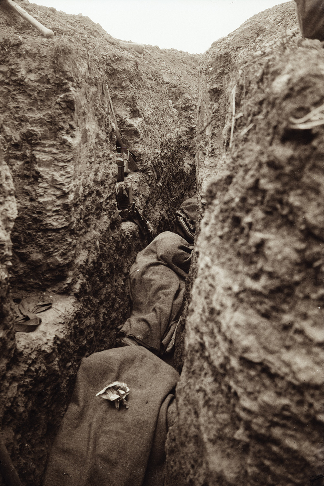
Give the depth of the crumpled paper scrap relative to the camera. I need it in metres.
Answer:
1.43m
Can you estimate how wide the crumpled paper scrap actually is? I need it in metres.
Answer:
0.12m
